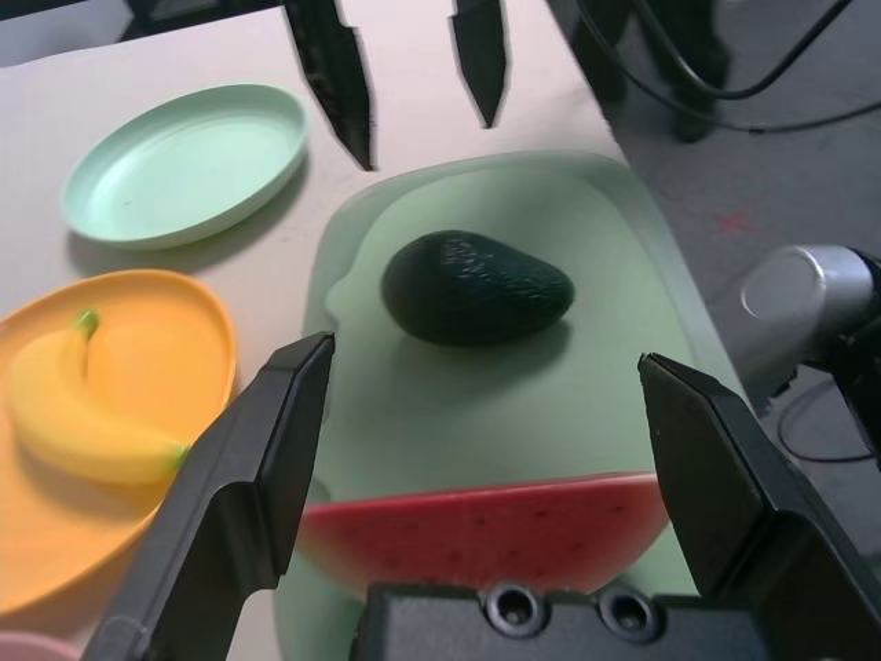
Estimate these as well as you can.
Is the banana at [59, 420] positioned on the right or on the left of the dark green avocado at [457, 288], as seen in the image?
A. left
B. right
Answer: A. left
From this view, does the dark green avocado at [457, 288] appear wider than 29 millimeters?
A. Yes
B. No
Answer: A. Yes
To land on the dark green avocado at [457, 288], should the banana at [59, 420] move up or down on screen?
A. up
B. down
Answer: A. up
